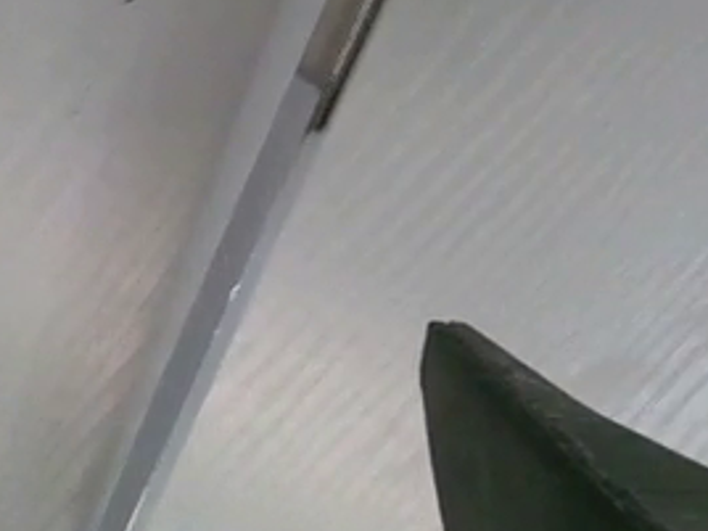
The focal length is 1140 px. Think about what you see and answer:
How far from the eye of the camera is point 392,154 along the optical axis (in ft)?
0.599

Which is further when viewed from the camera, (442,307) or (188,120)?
(442,307)

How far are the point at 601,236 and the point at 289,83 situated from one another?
0.059 m

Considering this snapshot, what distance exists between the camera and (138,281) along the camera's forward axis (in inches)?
7.42

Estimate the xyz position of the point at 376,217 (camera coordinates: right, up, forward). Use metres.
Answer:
(0.003, 0.008, 0.188)

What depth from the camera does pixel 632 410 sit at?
213 mm

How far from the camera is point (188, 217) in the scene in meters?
0.184

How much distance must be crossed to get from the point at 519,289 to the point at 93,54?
0.081 meters

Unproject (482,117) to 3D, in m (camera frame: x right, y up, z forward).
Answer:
(0.019, 0.023, 0.181)

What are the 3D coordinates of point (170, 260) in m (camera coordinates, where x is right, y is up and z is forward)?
(-0.031, 0.001, 0.187)

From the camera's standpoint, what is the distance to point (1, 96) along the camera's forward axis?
0.555ft

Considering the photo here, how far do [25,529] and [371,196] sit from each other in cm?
9.4

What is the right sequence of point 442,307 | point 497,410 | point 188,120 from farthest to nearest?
point 442,307 → point 188,120 → point 497,410

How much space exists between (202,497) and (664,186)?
9.9cm

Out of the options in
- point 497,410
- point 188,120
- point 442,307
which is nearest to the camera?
point 497,410

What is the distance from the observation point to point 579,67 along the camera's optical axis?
0.586 ft

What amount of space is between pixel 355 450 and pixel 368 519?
17mm

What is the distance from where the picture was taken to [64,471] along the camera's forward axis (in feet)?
0.679

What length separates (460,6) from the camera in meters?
0.171

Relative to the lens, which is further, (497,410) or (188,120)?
(188,120)

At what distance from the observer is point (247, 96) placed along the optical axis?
17.4 cm

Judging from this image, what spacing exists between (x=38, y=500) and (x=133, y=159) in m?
0.073
